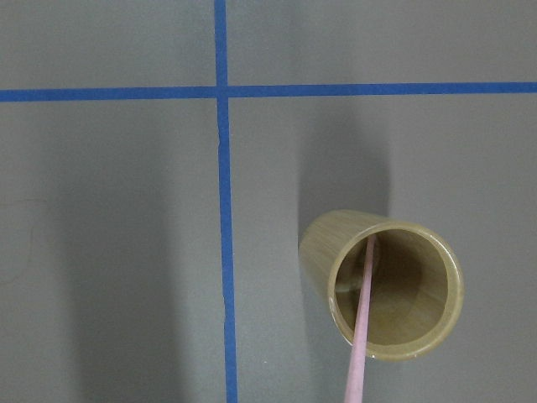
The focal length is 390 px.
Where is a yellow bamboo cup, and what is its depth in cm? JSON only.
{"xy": [417, 330], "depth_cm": 24.1}
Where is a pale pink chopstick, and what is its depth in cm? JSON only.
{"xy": [363, 330], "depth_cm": 22.5}
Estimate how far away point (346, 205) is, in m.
0.35
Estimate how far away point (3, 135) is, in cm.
32.7
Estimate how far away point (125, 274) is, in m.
0.34
